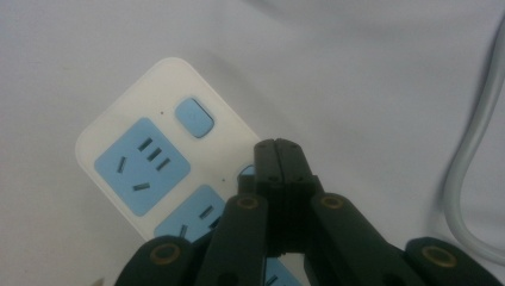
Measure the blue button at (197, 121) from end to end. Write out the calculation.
Actual size: about 1.8 cm
Opposite edges: (181, 103), (207, 132)
Apparent size = sqrt((207 - 181)^2 + (132 - 103)^2) = 39 px
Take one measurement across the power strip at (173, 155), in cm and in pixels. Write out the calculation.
Actual size: about 6.9 cm
Opposite edges: (117, 208), (227, 105)
Apparent size = sqrt((227 - 117)^2 + (208 - 105)^2) = 151 px
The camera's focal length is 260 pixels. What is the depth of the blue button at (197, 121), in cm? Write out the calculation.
Depth = focal length * actual size / apparent size = 260 * 1.8 / 39 = 12.0 cm
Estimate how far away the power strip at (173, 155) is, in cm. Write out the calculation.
Depth = focal length * actual size / apparent size = 260 * 6.9 / 151 = 11.9 cm
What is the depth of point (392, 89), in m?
0.15
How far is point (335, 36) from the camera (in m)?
0.15
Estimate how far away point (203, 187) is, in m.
0.12
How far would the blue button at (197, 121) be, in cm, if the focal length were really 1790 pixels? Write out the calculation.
Depth = focal length * actual size / apparent size = 1790 * 1.8 / 39 = 82.6 cm
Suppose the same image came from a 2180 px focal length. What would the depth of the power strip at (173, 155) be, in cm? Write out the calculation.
Depth = focal length * actual size / apparent size = 2180 * 6.9 / 151 = 99.6 cm
